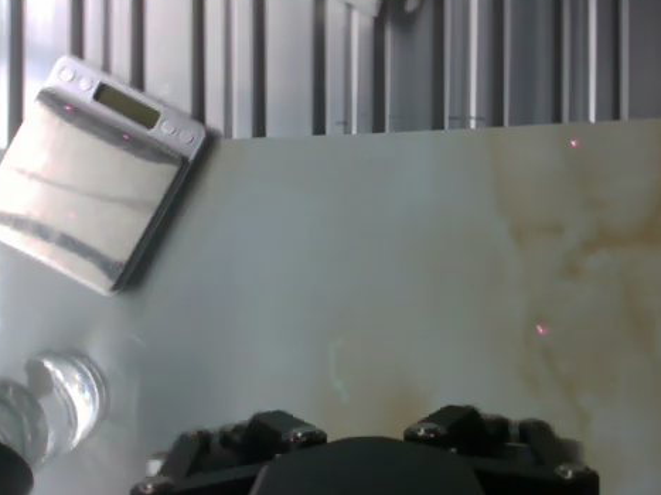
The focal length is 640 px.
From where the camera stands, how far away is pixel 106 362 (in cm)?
43.3

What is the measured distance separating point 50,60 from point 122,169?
0.093m

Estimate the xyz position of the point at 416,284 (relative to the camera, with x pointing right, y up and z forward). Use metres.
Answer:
(0.057, -0.025, 0.421)

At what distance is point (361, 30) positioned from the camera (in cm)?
42.4

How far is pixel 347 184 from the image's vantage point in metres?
0.423

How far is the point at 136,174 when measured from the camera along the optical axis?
415mm

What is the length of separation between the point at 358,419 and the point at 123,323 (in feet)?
0.547

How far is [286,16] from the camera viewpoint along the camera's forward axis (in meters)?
0.427

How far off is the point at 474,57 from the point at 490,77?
0.017 metres

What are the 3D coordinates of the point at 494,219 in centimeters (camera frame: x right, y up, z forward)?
(10.9, 1.8, 41.9)

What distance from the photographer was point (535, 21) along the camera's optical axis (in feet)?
1.371

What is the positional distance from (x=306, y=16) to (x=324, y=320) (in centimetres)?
20.2

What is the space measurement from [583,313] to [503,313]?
0.054 m

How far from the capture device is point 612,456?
416 mm

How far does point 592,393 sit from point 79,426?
32.3cm

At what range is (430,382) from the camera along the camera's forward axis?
0.421 meters

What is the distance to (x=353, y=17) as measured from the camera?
424 millimetres

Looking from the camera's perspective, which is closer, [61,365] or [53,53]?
[61,365]

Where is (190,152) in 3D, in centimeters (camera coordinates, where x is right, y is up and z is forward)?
(-8.9, 6.1, 41.6)
